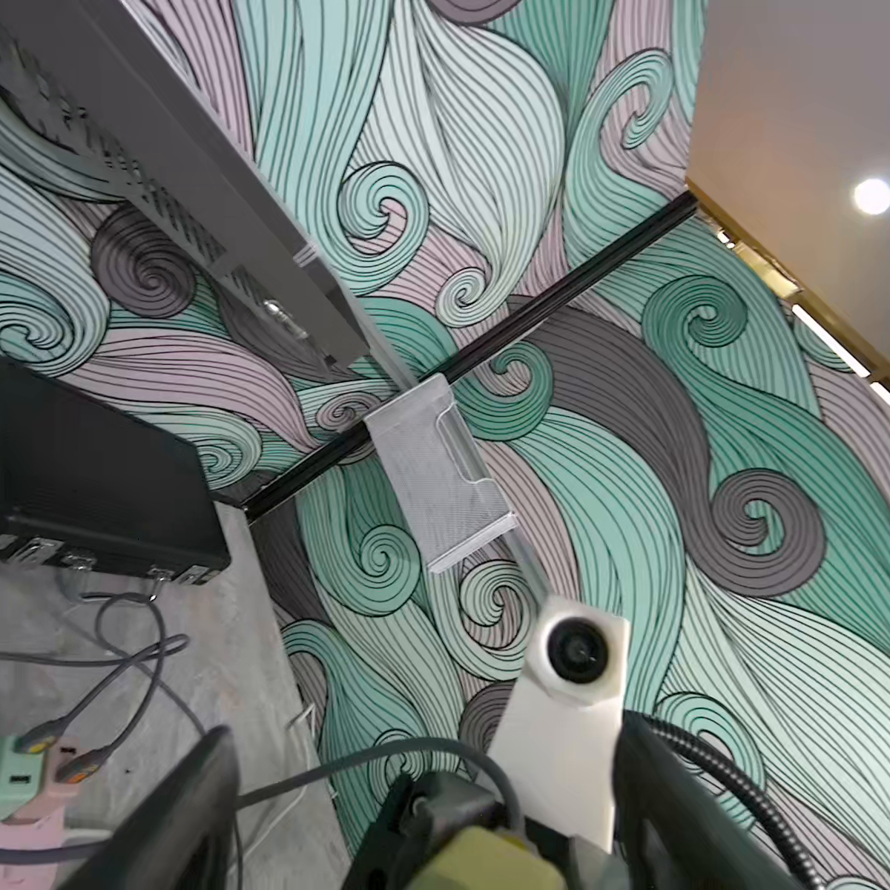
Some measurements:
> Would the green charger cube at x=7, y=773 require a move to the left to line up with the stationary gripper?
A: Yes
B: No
B
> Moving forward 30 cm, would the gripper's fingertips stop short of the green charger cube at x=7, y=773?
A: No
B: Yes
A
